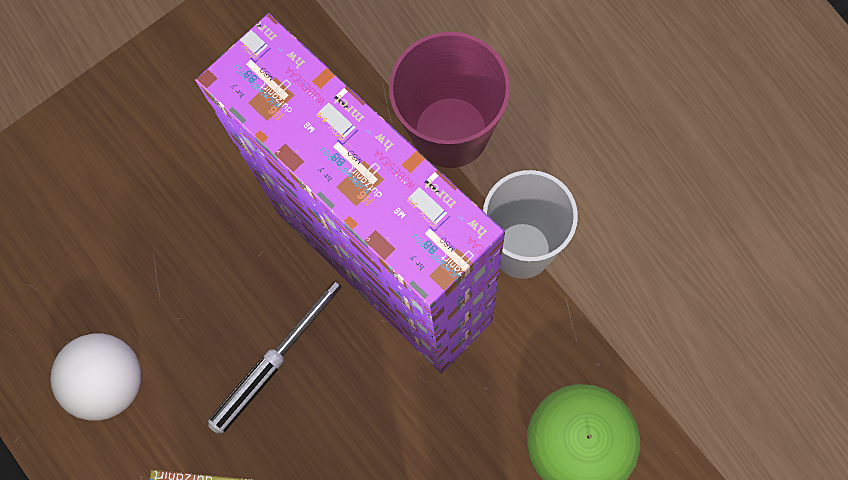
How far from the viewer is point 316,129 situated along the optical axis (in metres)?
0.588

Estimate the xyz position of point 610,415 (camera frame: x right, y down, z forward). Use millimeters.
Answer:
(133, 125, 747)

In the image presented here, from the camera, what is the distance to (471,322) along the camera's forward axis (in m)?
0.741

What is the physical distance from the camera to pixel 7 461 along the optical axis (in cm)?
149.2

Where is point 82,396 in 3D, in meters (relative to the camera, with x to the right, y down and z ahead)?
(-0.253, 0.116, 0.774)

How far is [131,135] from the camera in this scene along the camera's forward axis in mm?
891

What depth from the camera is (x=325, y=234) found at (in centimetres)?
69.7

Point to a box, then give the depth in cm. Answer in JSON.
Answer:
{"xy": [359, 191], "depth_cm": 57.8}

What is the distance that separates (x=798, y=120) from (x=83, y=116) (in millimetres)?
605

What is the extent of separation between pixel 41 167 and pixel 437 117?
1.110 feet

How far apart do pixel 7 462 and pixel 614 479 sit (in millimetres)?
1053

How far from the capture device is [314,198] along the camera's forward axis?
59.1 cm

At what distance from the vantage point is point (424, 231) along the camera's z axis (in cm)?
57.1

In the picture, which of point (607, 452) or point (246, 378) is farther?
point (246, 378)

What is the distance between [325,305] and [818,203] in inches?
16.13

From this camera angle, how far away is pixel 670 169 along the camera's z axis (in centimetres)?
86.6

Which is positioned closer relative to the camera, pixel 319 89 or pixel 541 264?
pixel 319 89

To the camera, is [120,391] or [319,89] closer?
[319,89]

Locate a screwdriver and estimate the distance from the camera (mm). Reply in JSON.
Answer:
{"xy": [265, 368], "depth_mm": 820}
